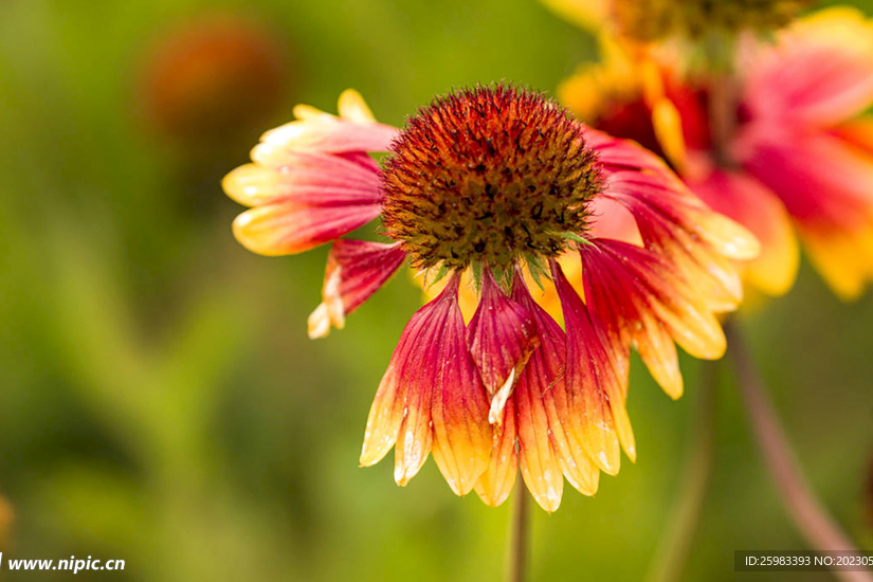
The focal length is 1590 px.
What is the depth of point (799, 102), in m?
0.209
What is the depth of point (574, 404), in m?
0.158
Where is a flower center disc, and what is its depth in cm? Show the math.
Location: (489, 179)
Edges: (383, 203), (593, 158)
Size in pixels = √((593 − 383)² + (203 − 158)²) = 215 px
Real size ≈ 2.2 cm
Depth = focal length × real size / size in pixels = 1590 × 2.2 / 215 = 16.3 cm
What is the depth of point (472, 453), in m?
0.156
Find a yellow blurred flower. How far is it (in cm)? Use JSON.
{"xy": [743, 74], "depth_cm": 20.4}
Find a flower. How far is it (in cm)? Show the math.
Location: (496, 237)
Edges: (258, 146), (678, 380)
Size in pixels = √((678 − 258)² + (380 − 146)²) = 481 px
Real size ≈ 4.9 cm
Depth = focal length × real size / size in pixels = 1590 × 4.9 / 481 = 16.2 cm
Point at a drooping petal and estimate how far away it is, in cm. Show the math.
Location: (548, 415)
Edges: (519, 278), (558, 506)
Size in pixels = √((558 − 519)² + (506 − 278)²) = 231 px
Real size ≈ 2.3 cm
Depth = focal length × real size / size in pixels = 1590 × 2.3 / 231 = 15.8 cm
